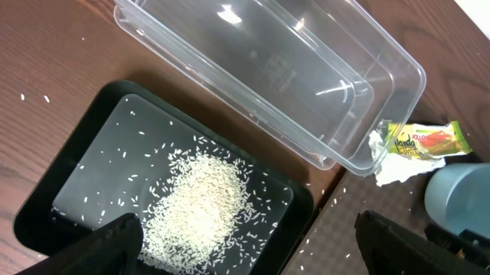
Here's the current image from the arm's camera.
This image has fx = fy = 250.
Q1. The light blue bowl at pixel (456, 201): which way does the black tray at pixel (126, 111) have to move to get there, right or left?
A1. Right

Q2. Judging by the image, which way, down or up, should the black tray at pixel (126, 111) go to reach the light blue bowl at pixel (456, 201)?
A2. Down

